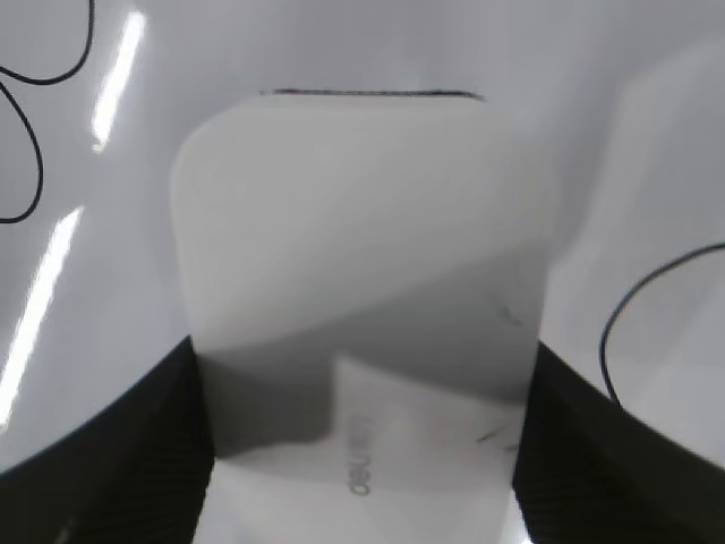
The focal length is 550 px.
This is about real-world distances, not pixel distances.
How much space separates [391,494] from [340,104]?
7.9 centimetres

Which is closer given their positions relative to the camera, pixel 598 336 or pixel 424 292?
pixel 424 292

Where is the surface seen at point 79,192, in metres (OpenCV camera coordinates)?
(-0.119, -0.025, 0.233)

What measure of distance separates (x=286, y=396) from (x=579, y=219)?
146 mm

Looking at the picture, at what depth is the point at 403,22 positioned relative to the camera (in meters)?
0.201

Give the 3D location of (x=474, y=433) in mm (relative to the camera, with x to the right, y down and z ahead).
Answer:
(21, 35, 106)

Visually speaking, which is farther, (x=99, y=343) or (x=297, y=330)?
(x=99, y=343)

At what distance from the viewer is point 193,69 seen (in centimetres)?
21.4

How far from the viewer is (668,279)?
21.0 centimetres

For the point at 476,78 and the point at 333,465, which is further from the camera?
the point at 476,78

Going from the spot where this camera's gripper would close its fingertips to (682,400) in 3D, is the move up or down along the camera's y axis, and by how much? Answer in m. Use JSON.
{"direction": "down", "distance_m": 0.033}

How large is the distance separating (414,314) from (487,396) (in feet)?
0.071

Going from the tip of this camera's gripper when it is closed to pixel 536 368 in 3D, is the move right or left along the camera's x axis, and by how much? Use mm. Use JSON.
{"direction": "right", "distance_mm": 32}

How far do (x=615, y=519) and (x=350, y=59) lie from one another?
0.575ft

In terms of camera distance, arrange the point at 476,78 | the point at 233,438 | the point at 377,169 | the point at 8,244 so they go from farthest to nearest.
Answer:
the point at 8,244 > the point at 476,78 > the point at 233,438 > the point at 377,169

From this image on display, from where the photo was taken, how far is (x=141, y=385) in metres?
0.092

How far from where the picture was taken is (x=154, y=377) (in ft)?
0.311

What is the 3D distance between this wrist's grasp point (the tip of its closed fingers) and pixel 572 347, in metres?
0.131

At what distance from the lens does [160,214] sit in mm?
231

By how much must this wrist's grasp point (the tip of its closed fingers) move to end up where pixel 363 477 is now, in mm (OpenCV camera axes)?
(1, 21, -8)

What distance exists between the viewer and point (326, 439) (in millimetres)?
109

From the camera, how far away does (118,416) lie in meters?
0.084

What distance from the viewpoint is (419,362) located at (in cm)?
10.0

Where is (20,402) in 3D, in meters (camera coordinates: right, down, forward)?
(-0.162, 0.071, 0.264)

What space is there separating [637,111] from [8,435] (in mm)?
310

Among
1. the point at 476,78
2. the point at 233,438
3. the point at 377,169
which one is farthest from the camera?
the point at 476,78

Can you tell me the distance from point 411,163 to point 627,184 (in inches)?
5.80
